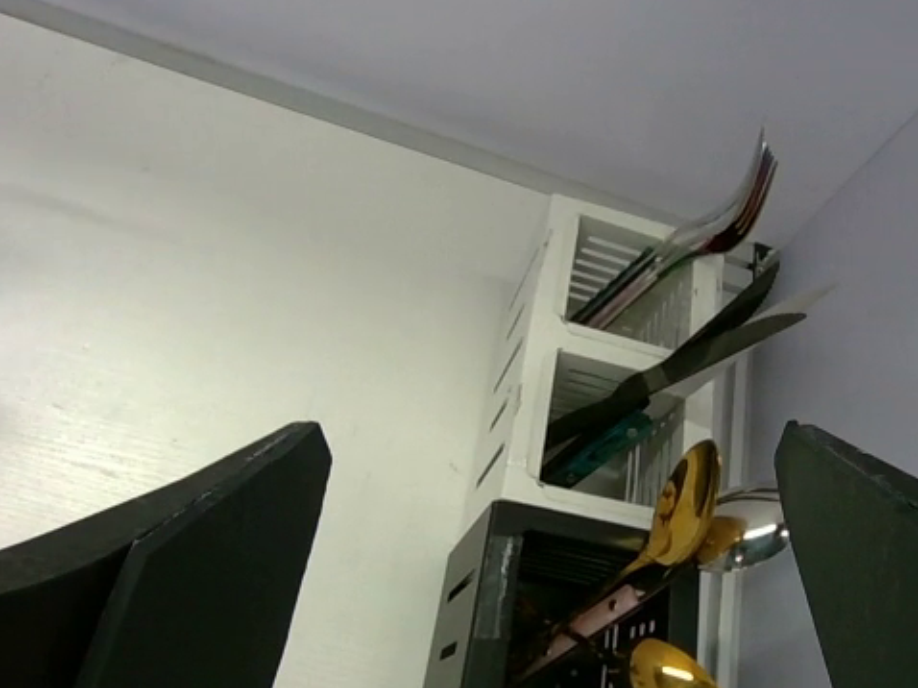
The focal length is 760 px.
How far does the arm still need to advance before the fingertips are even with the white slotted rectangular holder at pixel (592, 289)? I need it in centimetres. I'd say 26.6 centimetres.
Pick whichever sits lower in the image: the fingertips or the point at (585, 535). The point at (585, 535) is lower in the image.
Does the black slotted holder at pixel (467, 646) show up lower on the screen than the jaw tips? Yes.
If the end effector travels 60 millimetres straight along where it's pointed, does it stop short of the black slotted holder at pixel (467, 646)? no
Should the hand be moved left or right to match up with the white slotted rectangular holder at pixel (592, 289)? That's right.
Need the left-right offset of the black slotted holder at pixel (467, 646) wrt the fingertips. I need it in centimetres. 3.4 centimetres left, approximately.
